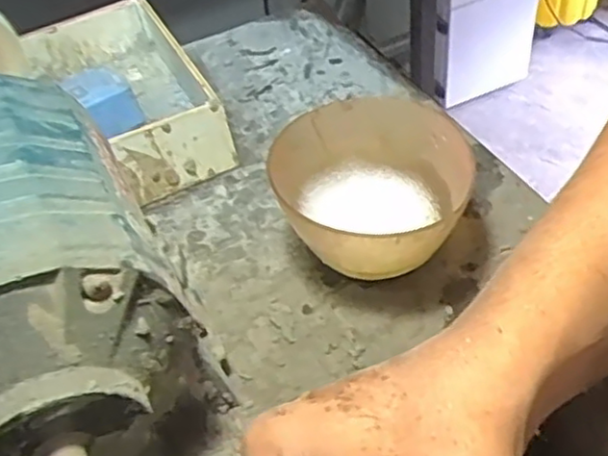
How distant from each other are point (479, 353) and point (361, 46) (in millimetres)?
457

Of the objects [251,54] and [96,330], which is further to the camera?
[251,54]

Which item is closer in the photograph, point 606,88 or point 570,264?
point 570,264

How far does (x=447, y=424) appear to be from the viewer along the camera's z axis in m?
0.223

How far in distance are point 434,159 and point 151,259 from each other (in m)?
0.224

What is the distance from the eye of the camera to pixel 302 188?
1.520 ft

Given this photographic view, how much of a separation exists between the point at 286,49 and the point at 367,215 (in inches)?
10.42

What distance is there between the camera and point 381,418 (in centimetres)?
22.4

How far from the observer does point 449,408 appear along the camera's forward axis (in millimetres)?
225

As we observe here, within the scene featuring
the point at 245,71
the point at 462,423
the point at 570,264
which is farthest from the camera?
the point at 245,71

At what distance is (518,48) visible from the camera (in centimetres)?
164.2

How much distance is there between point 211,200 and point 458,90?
1.217 meters

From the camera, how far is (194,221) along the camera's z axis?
1.709 feet

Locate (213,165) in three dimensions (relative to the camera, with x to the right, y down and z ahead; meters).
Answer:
(-0.071, -0.048, 0.539)

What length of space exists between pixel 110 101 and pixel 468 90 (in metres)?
1.235

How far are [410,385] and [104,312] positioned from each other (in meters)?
0.120

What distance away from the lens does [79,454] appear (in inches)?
10.58

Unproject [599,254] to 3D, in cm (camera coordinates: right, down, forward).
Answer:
(11.1, 1.0, 25.5)

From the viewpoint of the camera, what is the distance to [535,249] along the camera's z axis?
26.3 centimetres

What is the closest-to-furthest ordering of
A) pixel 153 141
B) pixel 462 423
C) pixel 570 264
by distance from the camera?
pixel 462 423 < pixel 570 264 < pixel 153 141

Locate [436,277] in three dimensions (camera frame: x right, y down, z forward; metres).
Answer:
(0.089, 0.033, 0.462)

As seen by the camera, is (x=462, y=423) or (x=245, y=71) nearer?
(x=462, y=423)

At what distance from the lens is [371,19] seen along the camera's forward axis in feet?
5.286
